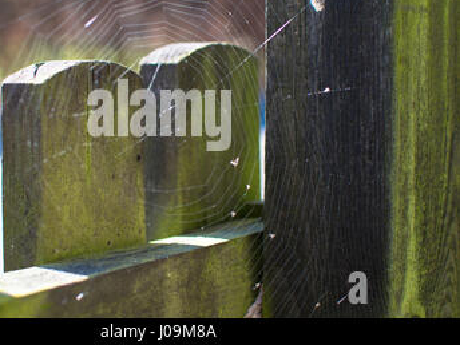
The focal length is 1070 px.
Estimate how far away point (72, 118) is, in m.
0.776
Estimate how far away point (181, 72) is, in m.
0.881
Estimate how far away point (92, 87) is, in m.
0.788
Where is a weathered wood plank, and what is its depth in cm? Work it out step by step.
Pixel: (67, 166)
Edge pixels: (59, 62), (72, 254)
Apparent size = √((72 − 59)² + (254 − 62)²) = 192 px
True size ≈ 14.0 cm
Distance = focal length × true size / apparent size = 1070 × 14.0 / 192 = 78.0 cm
